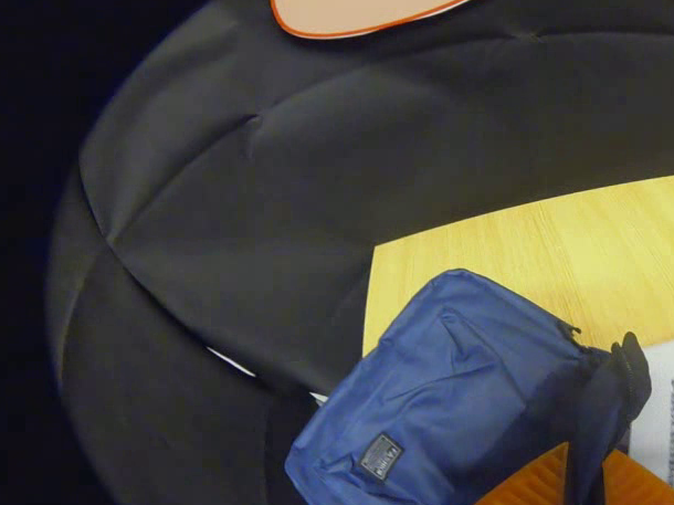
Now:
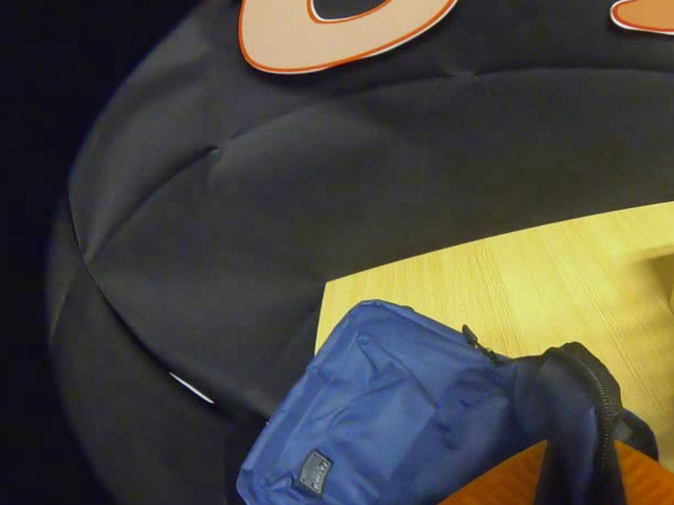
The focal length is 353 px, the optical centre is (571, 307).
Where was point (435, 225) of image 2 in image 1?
[493, 188]
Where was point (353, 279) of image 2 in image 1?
[404, 242]
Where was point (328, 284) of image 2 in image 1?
[377, 248]
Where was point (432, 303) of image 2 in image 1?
[490, 266]
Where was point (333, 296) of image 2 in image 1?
[383, 260]
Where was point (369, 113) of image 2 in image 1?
[423, 73]
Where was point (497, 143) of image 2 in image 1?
[560, 104]
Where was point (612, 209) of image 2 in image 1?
[672, 174]
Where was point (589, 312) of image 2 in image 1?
[652, 275]
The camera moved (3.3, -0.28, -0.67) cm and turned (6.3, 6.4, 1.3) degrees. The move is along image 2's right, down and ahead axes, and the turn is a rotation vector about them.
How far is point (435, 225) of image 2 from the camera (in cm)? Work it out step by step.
Same point in image 1: (493, 188)
Lens distortion: too large to triangulate
Depth by eye: about 50.8 cm
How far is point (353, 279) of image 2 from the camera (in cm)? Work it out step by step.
Same point in image 1: (404, 242)
Lens distortion: too large to triangulate
Depth by eye: about 51.9 cm
